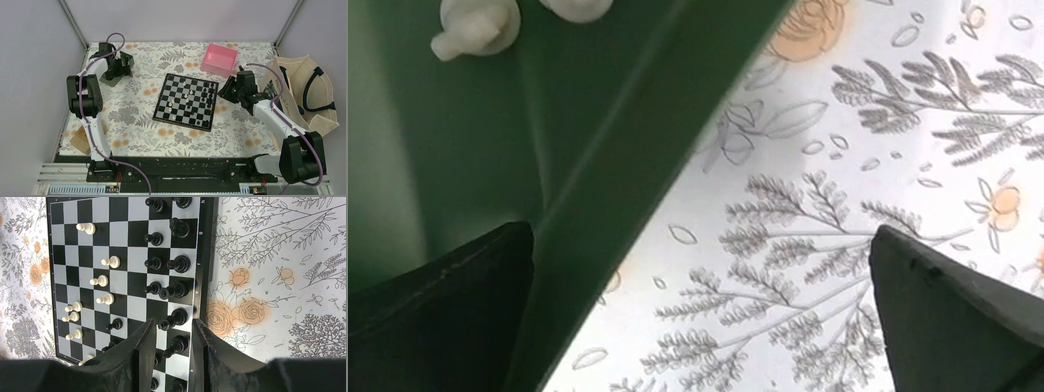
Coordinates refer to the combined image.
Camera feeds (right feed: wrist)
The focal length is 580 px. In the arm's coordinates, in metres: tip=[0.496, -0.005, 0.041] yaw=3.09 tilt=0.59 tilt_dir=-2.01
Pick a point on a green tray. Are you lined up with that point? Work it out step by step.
Green tray: pixel (360, 142)
Spot straight below the gripper: (677, 201)
Offset right in the picture ≈ -0.082 m
Offset up in the picture ≈ 0.023 m
Picture right, in the arm's axes = (cos(yaw), sin(yaw)) = (cos(3.09), sin(3.09)) = (-0.999, 0.052)
Picture up, in the arm's axes = (-sin(yaw), cos(yaw)) = (-0.052, -0.999)
Move = offset right · picture right + offset up · picture up = -0.082 · (-0.999, 0.052) + 0.023 · (-0.052, -0.999) = (0.081, -0.027) m
Goal = tip + move = (0.496, -0.005) + (0.081, -0.027) = (0.577, -0.032) m
Distance to move = √(0.081² + (-0.027)²) = 0.085 m
Lined up (within 0.02 m)? 0.085 ≥ 0.02, so no
